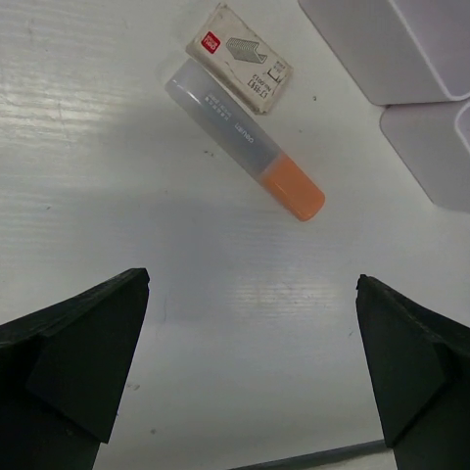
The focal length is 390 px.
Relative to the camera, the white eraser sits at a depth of 21 centimetres.
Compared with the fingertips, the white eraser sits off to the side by 1 centimetre left.
